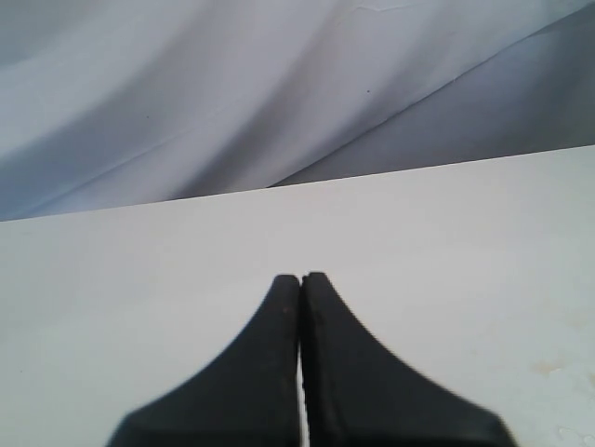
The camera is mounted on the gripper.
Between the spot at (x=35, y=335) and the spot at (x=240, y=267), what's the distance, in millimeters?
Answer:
Close to 198 mm.
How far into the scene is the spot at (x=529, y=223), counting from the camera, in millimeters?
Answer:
Maybe 487 mm.
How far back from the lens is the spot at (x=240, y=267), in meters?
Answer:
Looks like 0.49 m.
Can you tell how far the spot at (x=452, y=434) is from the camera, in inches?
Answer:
2 in from the camera.
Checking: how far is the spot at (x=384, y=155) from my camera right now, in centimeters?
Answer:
I'd say 100 cm.
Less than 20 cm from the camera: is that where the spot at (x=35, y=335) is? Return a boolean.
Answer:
false
